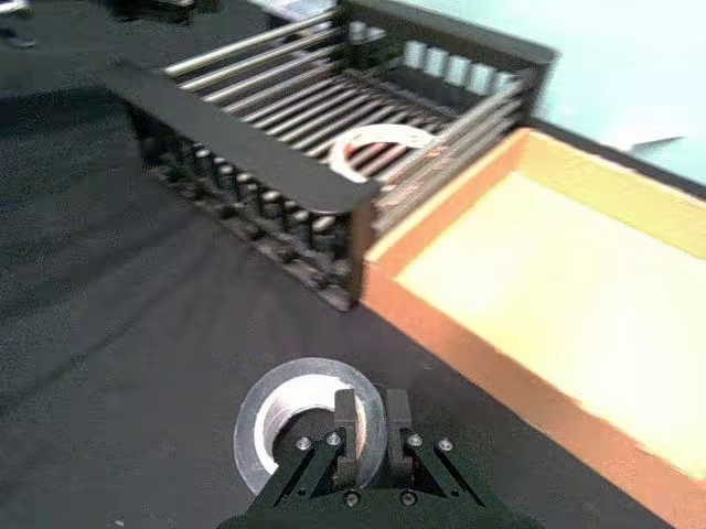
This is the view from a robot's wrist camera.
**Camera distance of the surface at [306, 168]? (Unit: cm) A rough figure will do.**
21 cm

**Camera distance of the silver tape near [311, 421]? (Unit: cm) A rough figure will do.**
22 cm

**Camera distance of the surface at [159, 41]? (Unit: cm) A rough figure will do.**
54 cm

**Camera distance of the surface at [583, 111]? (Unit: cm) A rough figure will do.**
42 cm

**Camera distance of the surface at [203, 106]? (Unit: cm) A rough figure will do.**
25 cm

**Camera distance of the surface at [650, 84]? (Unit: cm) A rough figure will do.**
37 cm

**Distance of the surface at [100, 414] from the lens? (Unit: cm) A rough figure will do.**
21 cm

